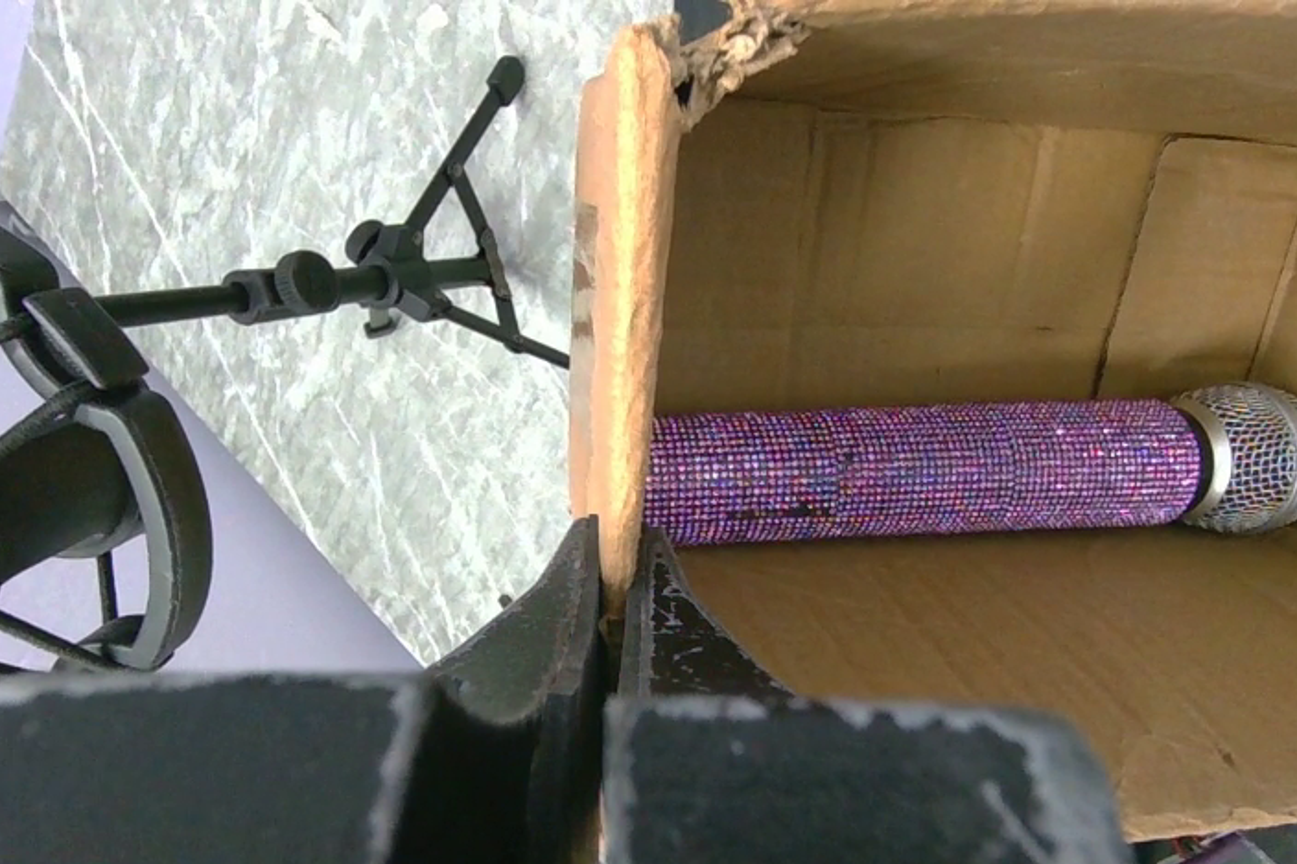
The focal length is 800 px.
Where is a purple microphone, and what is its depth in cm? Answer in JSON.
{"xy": [1213, 459], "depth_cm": 24.1}
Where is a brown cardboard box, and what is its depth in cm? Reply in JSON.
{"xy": [997, 198], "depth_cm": 23.8}
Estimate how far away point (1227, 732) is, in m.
0.186
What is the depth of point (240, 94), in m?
0.459
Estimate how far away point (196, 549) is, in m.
0.133
